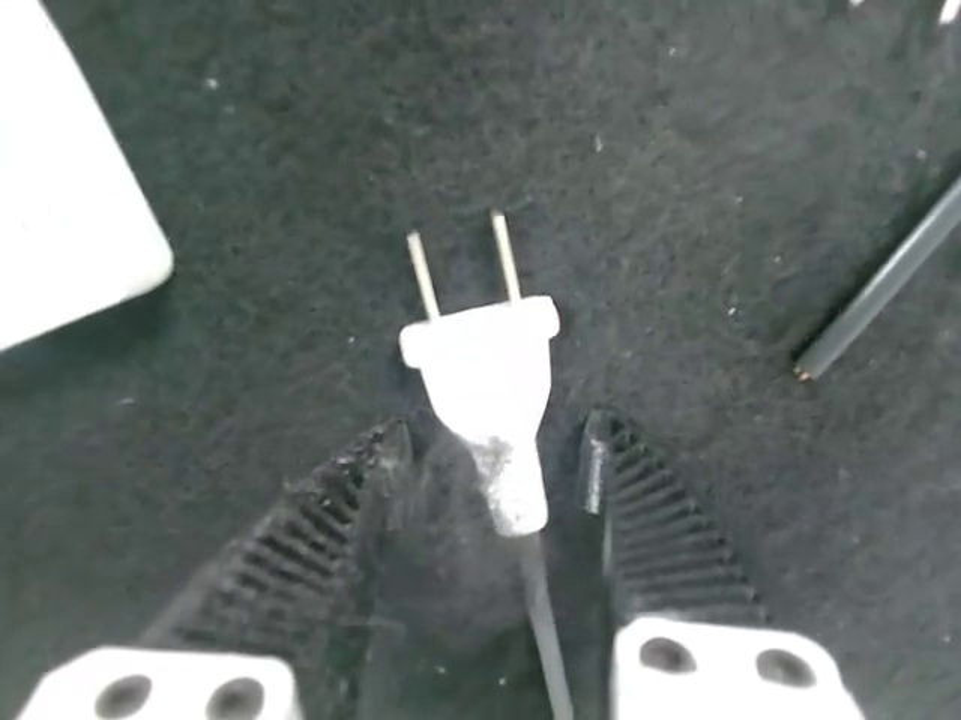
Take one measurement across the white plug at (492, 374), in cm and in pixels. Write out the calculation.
True span ≈ 2.2 cm
Endpoints: (417, 370), (549, 378)
Span in pixels = √((549 - 417)² + (378 - 370)²) = 132 px
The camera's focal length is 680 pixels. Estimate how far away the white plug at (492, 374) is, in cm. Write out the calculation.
Depth = focal length × true span / span in pixels = 680 × 2.2 / 132 = 11.3 cm
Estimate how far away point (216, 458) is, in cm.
11.4
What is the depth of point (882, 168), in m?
0.111
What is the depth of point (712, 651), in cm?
7.6
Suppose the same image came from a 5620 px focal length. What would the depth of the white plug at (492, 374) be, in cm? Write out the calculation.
Depth = focal length × true span / span in pixels = 5620 × 2.2 / 132 = 93.7 cm
